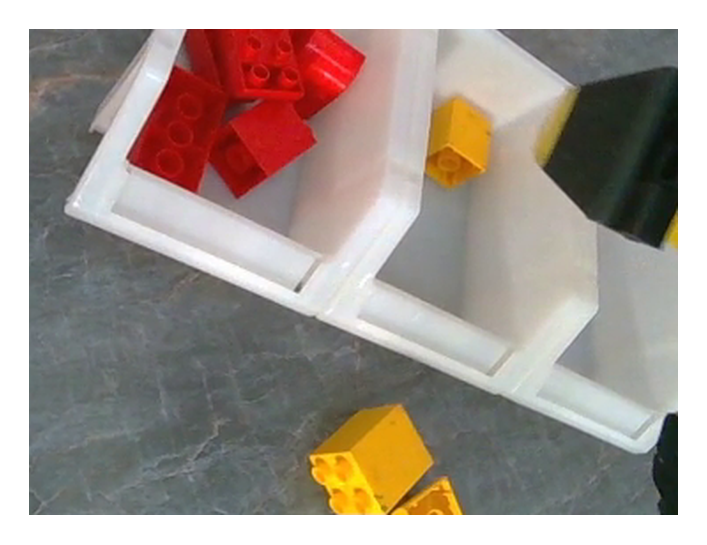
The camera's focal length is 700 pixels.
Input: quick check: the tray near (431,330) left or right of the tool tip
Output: right
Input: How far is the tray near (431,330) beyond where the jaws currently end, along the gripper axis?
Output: 20.5 centimetres
